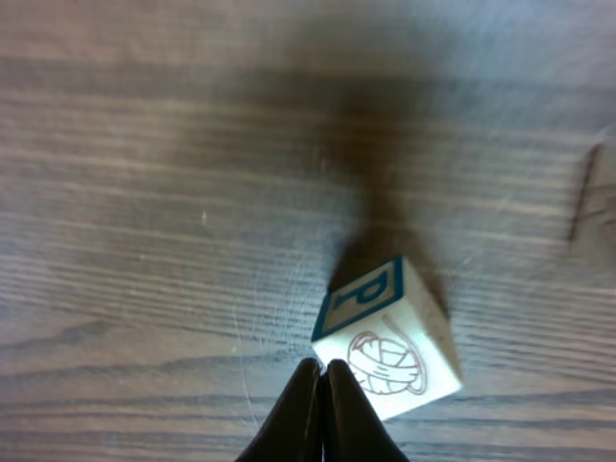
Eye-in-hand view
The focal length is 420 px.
Which has the larger distance to the camera, the blue-lettered cream block located at (383,336) or the point at (345,226)? Tell me briefly.
=> It's the point at (345,226).
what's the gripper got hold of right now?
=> nothing that can be seen
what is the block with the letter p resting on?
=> it's resting on a dark wood-grain surface.
Find the distance between the point at (267,366) and the camera. Tell me briefly.
=> Roughly 15.2cm from the viewpoint.
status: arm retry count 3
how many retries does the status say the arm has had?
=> the status says the arm has had 3 retries.
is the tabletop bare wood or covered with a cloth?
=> bare wood
Guess how far the point at (271,45) is from the lens. Tell me briefly.
=> The depth is 11.6cm.
